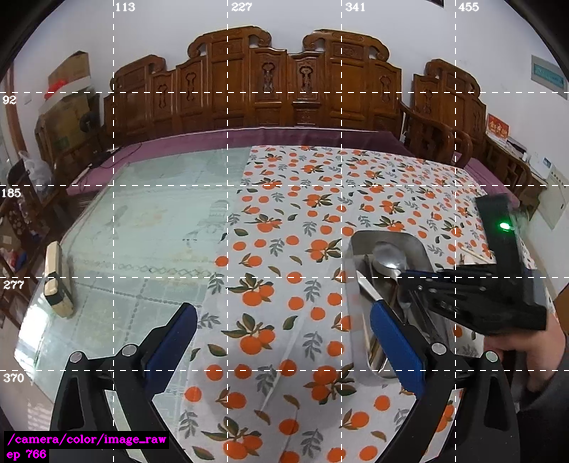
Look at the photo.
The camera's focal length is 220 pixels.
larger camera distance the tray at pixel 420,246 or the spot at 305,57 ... the spot at 305,57
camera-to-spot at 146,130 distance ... 1163 mm
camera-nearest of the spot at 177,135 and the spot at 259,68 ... the spot at 259,68
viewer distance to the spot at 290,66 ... 965 mm
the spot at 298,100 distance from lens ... 1078 mm
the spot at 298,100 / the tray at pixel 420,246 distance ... 1149 mm
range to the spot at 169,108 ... 1093 mm
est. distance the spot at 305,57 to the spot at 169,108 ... 908 mm
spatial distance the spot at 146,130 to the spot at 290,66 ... 1046 mm
